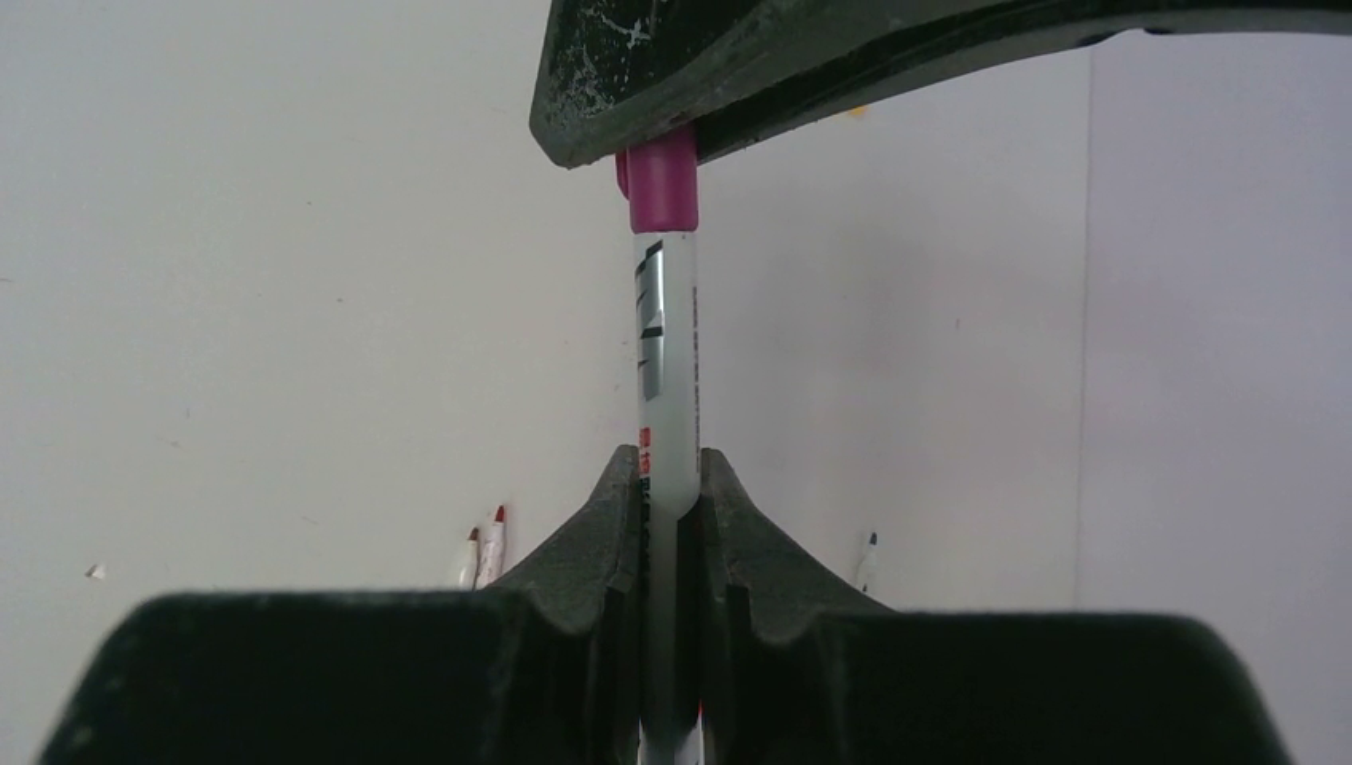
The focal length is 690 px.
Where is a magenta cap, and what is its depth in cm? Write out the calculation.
Location: (654, 166)
Endpoints: (619, 183), (696, 177)
Span in the image = sqrt((696 - 619)**2 + (183 - 177)**2) = 77 px
Real span ~ 1.2 cm
Depth = focal length * real span / span in the image = 690 * 1.2 / 77 = 10.8 cm
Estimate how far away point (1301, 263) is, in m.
0.46
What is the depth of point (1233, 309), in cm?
49.4
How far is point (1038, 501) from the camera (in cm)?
53.3
